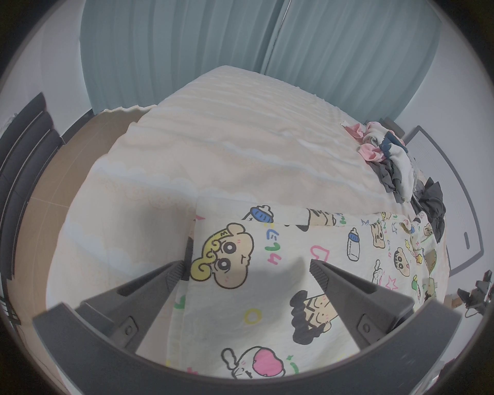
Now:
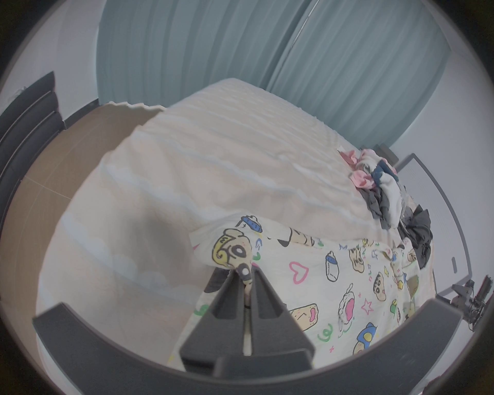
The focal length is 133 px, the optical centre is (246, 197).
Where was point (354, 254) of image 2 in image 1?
[376, 229]
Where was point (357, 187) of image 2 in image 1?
[367, 160]
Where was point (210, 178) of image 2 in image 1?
[209, 160]
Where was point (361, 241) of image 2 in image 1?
[380, 214]
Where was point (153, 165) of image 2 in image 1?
[149, 156]
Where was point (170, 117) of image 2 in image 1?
[164, 109]
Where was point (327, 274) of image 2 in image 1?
[348, 254]
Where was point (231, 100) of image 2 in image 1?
[225, 85]
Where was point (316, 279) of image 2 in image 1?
[337, 261]
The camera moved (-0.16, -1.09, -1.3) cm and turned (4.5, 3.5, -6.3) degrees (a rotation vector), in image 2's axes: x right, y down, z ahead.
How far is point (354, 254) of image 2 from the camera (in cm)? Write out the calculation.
In image 1: (376, 229)
Lens distortion: too large to triangulate
Estimated depth ≈ 15.2 cm
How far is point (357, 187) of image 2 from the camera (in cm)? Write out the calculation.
In image 1: (367, 160)
Lens distortion: too large to triangulate
Estimated depth ≈ 31.7 cm
